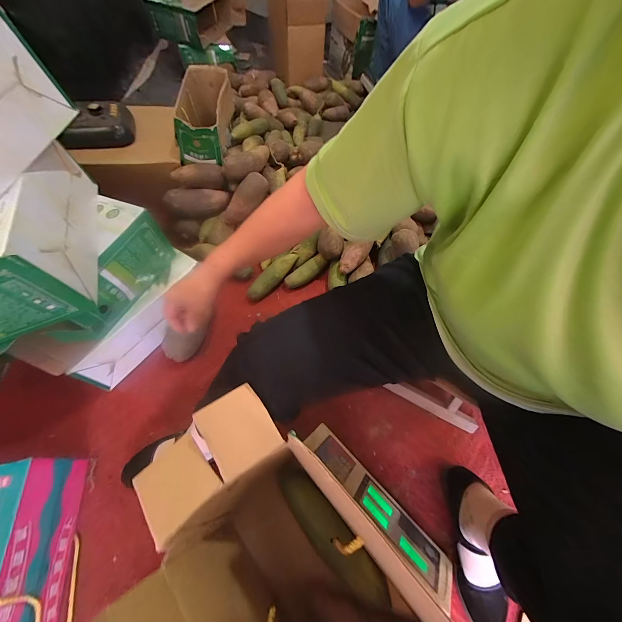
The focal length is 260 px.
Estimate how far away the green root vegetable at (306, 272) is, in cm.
79.1
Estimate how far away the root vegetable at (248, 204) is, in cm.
79.9
